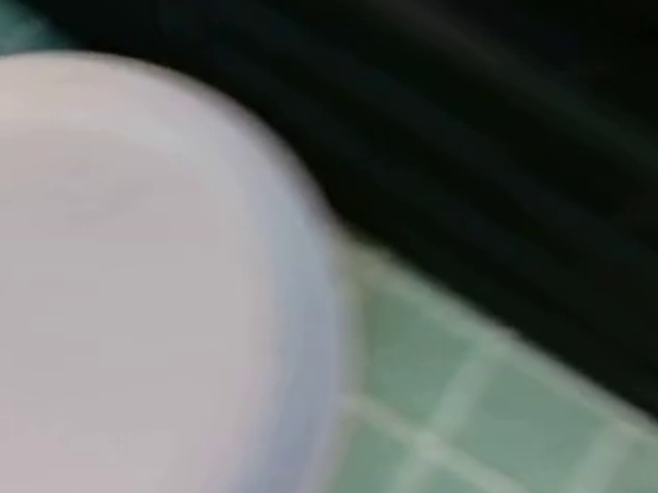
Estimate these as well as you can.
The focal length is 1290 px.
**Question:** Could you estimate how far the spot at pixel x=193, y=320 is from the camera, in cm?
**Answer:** 41.6 cm

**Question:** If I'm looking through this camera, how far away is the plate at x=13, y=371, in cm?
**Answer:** 40.3 cm

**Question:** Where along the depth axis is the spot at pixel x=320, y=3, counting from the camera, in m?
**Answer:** 0.409 m

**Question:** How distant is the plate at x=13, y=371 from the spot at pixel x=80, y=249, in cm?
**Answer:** 4.5 cm

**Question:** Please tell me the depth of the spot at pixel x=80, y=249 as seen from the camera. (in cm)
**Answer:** 41.7 cm

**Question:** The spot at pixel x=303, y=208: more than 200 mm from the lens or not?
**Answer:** Yep

